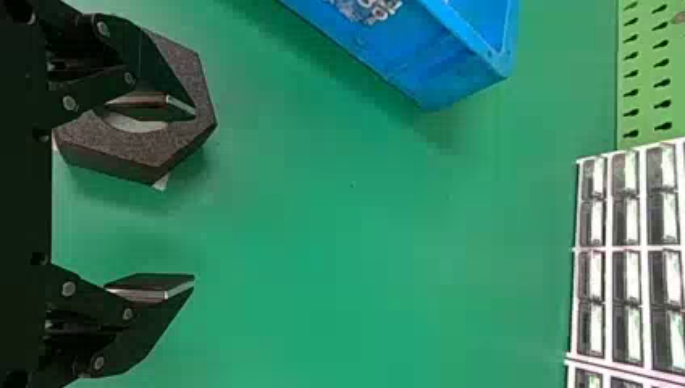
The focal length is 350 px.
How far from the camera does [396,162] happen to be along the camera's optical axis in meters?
0.379

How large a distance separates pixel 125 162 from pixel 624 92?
0.927 meters

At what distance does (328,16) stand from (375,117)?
10.7cm

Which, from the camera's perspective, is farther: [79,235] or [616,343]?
[616,343]

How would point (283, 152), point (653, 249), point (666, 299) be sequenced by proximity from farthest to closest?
1. point (653, 249)
2. point (666, 299)
3. point (283, 152)

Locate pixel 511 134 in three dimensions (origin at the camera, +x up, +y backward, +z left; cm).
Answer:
(9.1, -50.9, -24.5)

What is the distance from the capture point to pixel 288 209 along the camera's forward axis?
30.3 centimetres

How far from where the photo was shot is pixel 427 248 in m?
0.386

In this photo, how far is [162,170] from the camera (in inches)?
8.68

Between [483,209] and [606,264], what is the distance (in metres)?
0.227

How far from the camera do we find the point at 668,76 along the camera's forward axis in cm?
68.1

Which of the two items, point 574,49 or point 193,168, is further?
point 574,49

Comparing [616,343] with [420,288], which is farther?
[616,343]

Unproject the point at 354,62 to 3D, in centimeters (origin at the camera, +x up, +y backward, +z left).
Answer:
(14.3, -36.8, -1.1)

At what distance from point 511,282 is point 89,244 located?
46.2 cm

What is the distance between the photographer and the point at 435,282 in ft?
1.267

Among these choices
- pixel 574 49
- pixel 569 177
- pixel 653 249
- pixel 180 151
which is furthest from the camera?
pixel 574 49

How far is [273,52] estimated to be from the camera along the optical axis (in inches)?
12.50

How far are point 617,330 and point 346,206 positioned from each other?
16.76 inches

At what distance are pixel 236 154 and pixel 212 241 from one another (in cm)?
7.3

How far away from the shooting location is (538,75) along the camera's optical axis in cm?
57.9

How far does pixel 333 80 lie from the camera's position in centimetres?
34.9

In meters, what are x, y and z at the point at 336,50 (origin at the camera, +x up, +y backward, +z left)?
(0.150, -0.357, 0.008)
